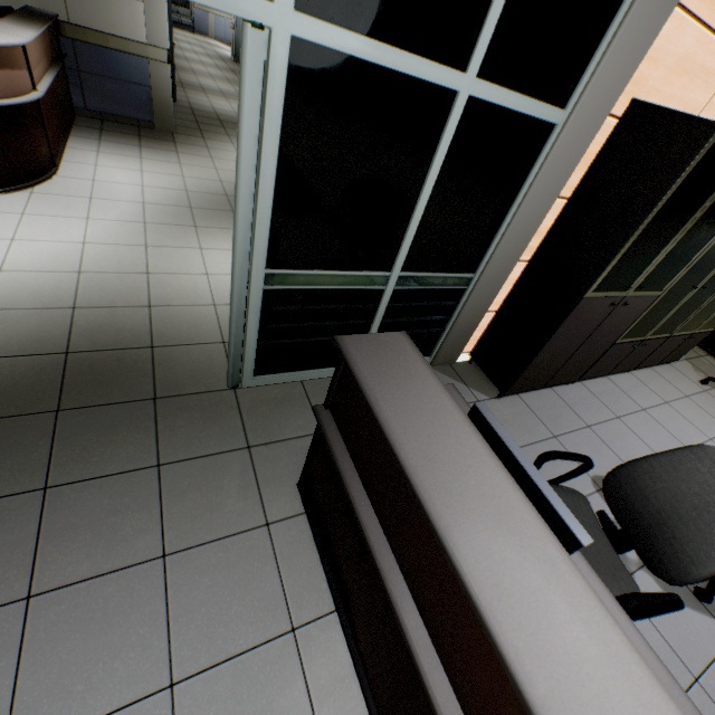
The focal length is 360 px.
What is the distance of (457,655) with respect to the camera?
3.25 ft

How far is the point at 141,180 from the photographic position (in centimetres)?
458

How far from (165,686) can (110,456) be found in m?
1.14

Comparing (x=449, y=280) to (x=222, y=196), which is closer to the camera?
(x=449, y=280)

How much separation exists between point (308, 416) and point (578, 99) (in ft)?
8.28

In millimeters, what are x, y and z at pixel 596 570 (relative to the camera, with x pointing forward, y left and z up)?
(1624, -1084, -967)

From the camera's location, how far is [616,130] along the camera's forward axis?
224cm

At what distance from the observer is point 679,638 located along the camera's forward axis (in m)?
2.11

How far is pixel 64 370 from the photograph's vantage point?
91.0 inches

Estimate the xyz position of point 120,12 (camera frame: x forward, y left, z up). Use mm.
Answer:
(5062, 3362, 4881)

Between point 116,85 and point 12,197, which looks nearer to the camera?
point 12,197

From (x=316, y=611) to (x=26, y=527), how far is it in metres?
1.42

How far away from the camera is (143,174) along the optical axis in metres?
4.71

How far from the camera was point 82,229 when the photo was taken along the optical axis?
3473mm

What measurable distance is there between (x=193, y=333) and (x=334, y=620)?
86.8 inches

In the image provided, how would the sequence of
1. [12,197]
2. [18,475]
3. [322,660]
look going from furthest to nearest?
[12,197] → [18,475] → [322,660]

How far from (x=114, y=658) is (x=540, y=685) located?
63.6 inches

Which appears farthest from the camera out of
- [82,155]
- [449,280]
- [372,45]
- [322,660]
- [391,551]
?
[82,155]

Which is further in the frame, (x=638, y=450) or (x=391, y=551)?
(x=638, y=450)

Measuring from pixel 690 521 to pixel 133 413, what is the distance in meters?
2.91

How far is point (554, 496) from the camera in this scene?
109cm

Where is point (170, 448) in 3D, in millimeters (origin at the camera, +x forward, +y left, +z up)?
(2123, 1111, -541)

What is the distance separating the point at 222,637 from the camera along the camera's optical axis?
1.57 meters
